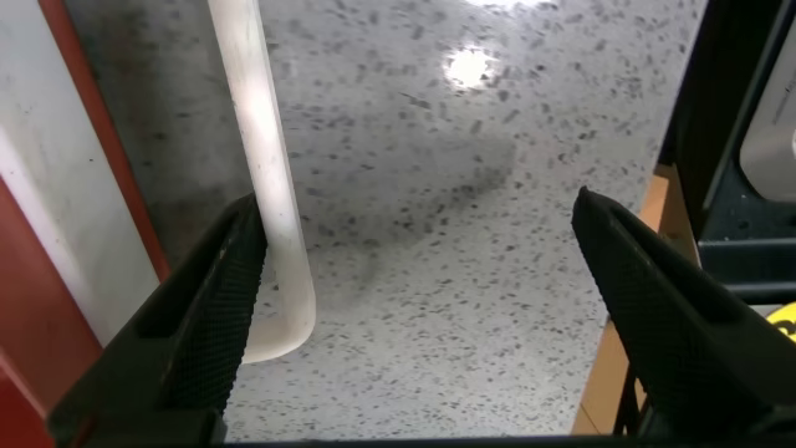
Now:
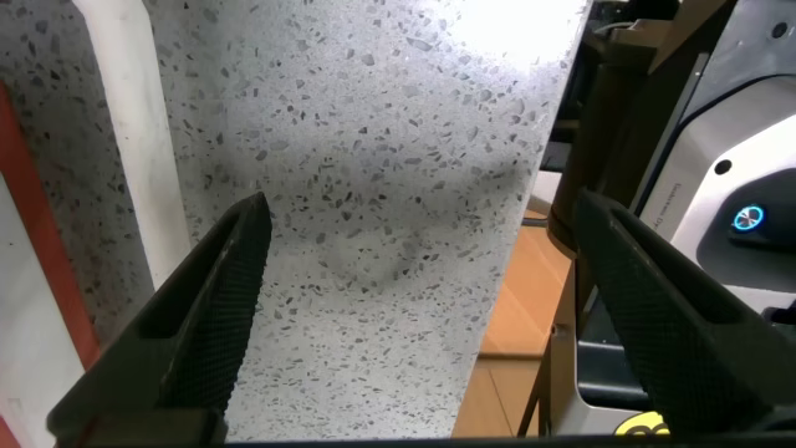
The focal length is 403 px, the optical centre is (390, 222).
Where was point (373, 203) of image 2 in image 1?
[532, 76]
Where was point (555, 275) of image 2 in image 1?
hidden
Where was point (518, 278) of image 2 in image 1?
hidden
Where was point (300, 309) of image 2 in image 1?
[451, 217]
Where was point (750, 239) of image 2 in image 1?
out of view
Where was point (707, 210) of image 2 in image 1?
out of view
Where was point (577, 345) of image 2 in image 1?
[697, 246]
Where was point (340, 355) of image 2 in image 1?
[490, 268]
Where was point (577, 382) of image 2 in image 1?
hidden
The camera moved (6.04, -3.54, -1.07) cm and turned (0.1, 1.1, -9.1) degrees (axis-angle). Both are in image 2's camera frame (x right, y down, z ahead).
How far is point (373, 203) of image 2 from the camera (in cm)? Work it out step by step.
Same point in image 1: (532, 76)
Lens distortion: small
Corrected for the turn = (532, 76) rotated by (-0.1, -1.1, 9.1) degrees = (544, 101)
Parallax in x = 544 - 373 = 171 px
Pixels from centre = 544 - 390 = 154 px
Depth = (focal length * move right - pixels from centre * move ahead) / parallax = (403 * 6.04 - 154 * (-1.07)) / 171 = (2434.12 - (-164.78)) / 171 = 2598.9 / 171 = 15.2 cm
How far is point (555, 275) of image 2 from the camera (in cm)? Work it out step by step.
Same point in image 1: hidden, so can't triangulate
Depth: about 122.5 cm
